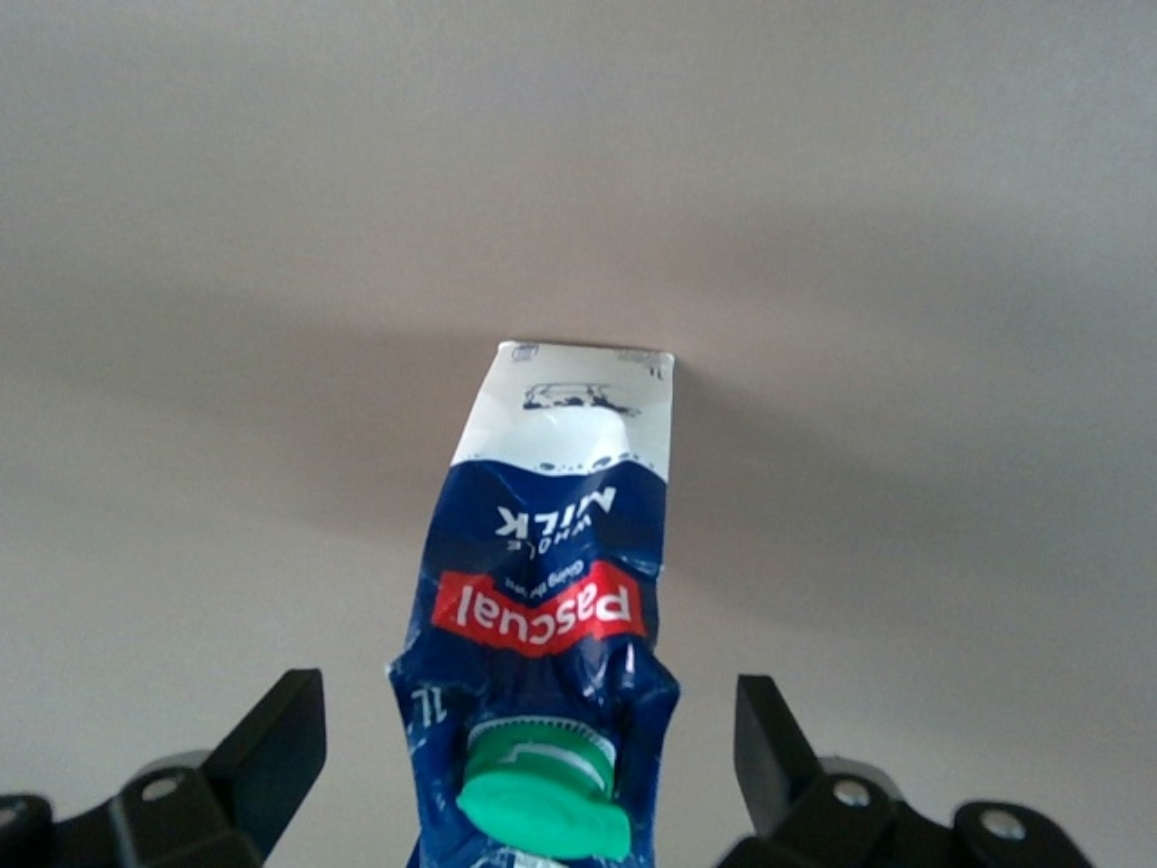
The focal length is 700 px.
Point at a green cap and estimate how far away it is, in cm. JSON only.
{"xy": [539, 773], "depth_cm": 13.2}
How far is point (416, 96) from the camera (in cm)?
25.9
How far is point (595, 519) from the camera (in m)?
0.17
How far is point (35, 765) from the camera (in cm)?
46.7
